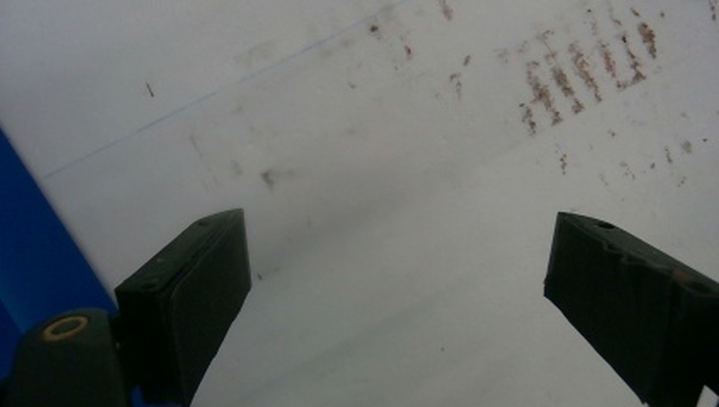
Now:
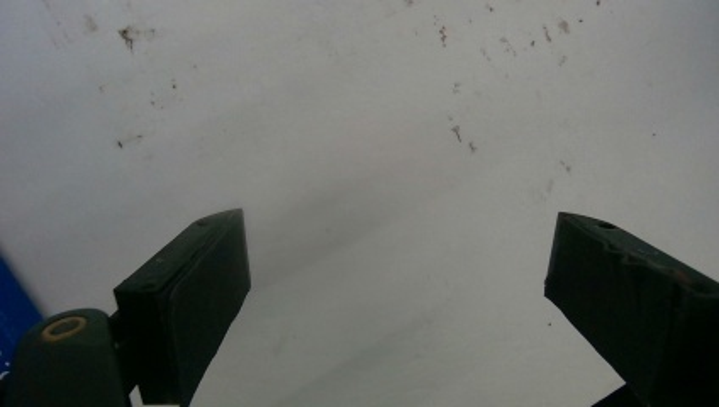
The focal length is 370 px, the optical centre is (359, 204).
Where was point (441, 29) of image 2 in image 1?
[562, 156]
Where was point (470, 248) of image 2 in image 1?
[574, 363]
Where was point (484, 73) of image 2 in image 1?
[600, 198]
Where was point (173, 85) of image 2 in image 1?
[307, 220]
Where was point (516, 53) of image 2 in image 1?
[634, 176]
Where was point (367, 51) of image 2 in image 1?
[488, 181]
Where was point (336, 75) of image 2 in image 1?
[458, 206]
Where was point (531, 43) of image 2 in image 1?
[651, 165]
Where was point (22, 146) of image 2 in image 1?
hidden
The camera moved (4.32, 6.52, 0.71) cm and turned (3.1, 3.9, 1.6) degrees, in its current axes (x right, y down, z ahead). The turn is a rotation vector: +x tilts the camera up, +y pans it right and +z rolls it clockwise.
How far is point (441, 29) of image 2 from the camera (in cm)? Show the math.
Match in image 1: (562, 156)
Lens distortion: small
Without the rotation = (562, 156) rotated by (-3.1, -3.9, -1.6) degrees = (528, 172)
Shift in y = 172 - 29 = 143 px
Pixels from centre = 172 - 204 = -32 px
Depth = (focal length · move down - pixels from centre · move ahead) / shift = (370 · 6.52 - (-32) · 0.71) / 143 = (2412.4 - (-22.72)) / 143 = 2435.12 / 143 = 17.0 cm
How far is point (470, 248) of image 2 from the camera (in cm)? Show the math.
Match in image 1: (574, 363)
Lens distortion: small
Without the rotation = (574, 363) rotated by (-3.1, -3.9, -1.6) degrees = (551, 375)
Shift in y = 375 - 248 = 127 px
Pixels from centre = 375 - 204 = 171 px
Depth = (focal length · move down - pixels from centre · move ahead) / shift = (370 · 6.52 - 171 · 0.71) / 127 = (2412.4 - 121.41) / 127 = 2290.99 / 127 = 18.0 cm
